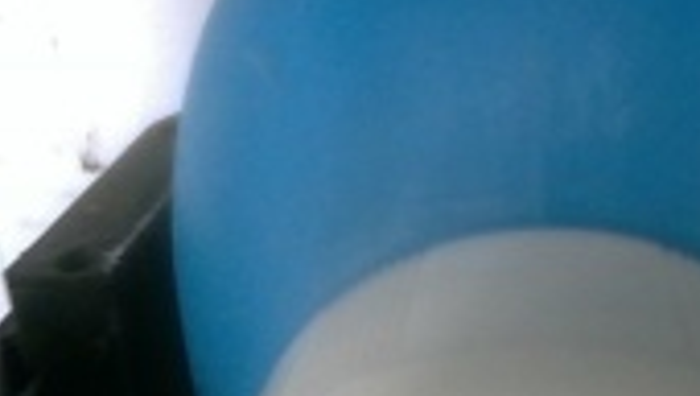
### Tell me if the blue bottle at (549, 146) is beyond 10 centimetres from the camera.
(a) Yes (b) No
b

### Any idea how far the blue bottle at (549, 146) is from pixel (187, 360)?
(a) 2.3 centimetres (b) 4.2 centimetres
b

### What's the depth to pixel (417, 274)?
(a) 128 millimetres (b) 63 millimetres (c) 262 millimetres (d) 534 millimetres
b

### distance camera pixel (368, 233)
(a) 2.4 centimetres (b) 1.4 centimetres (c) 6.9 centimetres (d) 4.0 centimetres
c

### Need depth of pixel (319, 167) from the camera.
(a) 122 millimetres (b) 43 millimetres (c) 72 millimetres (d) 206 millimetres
c

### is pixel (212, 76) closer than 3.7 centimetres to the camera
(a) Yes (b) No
b

